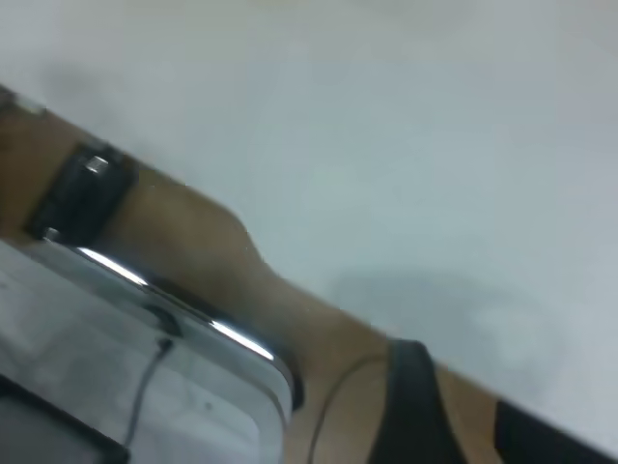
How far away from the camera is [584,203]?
0.40m

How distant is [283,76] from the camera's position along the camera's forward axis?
414 mm

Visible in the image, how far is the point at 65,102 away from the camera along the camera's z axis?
42.3 cm

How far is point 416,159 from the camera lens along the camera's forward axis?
15.94 inches

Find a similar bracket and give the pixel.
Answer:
[82,193]

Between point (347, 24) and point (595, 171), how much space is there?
0.644 feet

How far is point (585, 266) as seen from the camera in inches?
15.53

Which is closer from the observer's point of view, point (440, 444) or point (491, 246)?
point (440, 444)

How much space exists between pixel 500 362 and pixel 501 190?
115 millimetres

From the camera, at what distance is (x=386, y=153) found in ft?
1.33

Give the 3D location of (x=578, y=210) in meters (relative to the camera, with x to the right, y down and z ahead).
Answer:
(0.184, -0.018, 0.397)

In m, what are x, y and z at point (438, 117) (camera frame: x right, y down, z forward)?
(0.093, -0.082, 0.406)

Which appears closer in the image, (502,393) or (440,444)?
(440,444)

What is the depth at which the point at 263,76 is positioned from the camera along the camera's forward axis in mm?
415

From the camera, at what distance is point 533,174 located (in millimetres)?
400

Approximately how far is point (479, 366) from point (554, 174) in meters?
0.14

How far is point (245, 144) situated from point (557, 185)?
8.43 inches
